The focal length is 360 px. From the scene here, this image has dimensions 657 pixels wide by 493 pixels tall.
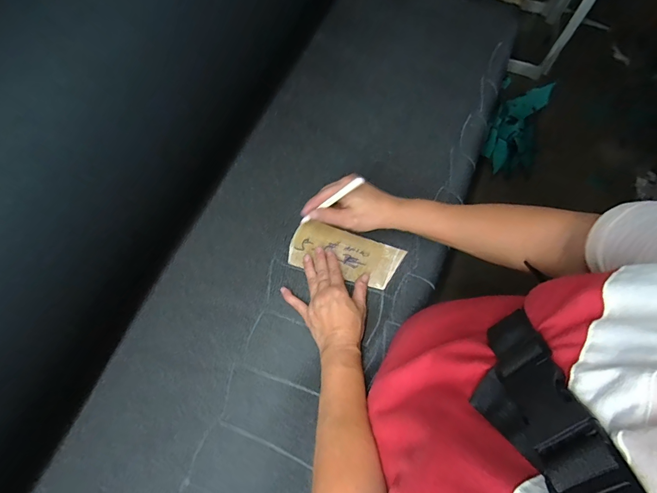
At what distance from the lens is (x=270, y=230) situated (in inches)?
20.82

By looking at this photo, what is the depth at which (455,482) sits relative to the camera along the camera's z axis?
8.04 inches

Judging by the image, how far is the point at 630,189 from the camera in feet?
4.307

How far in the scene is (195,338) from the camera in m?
0.489

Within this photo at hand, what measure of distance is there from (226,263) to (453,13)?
0.592m

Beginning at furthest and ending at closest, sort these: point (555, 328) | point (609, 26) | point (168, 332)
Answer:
point (609, 26)
point (168, 332)
point (555, 328)

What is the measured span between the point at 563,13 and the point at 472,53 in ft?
4.260

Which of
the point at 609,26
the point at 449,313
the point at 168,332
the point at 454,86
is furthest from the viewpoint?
the point at 609,26

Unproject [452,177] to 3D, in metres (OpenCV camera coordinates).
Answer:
(0.197, -0.109, 0.556)

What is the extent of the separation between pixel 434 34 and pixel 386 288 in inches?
18.07

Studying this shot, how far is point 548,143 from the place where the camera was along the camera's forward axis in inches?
52.68

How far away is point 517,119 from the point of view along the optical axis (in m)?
1.317

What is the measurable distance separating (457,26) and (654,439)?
68.6cm

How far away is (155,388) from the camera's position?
47.1 centimetres

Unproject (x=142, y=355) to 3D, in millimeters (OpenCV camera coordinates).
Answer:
(-247, 146, 483)

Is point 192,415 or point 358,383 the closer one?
point 358,383

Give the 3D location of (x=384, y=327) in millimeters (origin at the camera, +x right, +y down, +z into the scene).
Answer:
(77, 111, 480)

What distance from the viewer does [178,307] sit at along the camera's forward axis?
497mm

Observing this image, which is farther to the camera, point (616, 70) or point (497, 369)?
point (616, 70)

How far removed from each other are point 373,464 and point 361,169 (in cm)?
39.9

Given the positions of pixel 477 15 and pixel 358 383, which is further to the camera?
pixel 477 15

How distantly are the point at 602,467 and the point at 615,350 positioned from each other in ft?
0.212

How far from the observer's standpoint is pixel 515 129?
4.312 feet
